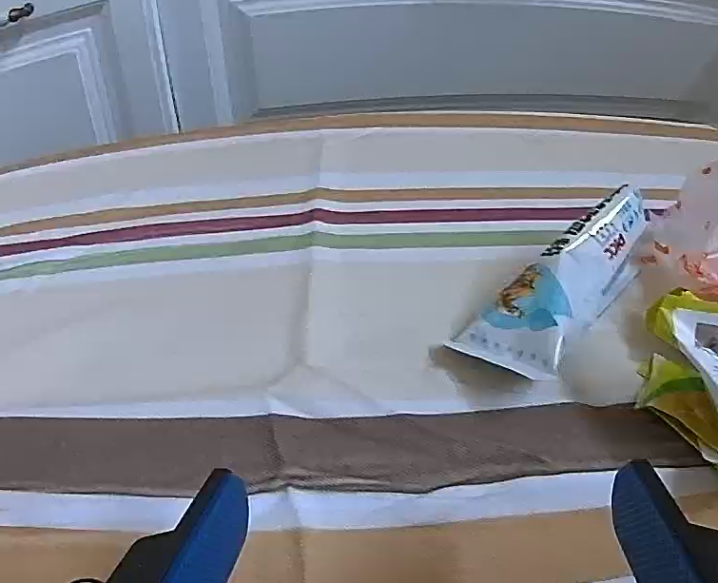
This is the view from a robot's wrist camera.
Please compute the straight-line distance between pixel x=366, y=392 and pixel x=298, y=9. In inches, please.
I get 20.3 inches.

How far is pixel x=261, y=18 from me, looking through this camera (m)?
Roughly 0.577 metres.

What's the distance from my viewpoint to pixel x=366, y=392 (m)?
About 0.189 metres.

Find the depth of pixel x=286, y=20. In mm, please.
Roughly 581 millimetres from the viewpoint.

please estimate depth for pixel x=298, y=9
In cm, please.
About 57.3 centimetres from the camera.

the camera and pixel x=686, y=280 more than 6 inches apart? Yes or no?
yes

